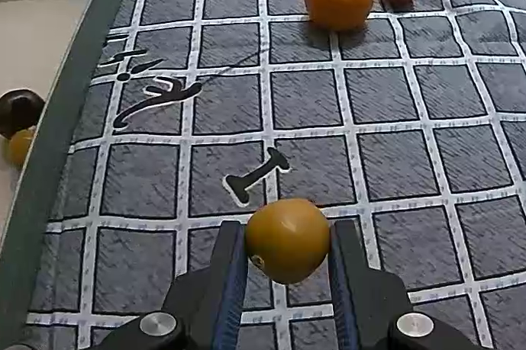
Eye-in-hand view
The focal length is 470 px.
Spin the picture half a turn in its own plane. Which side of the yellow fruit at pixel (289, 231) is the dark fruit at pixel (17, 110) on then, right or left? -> right
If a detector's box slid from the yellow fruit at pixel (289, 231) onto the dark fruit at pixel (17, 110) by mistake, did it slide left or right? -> left
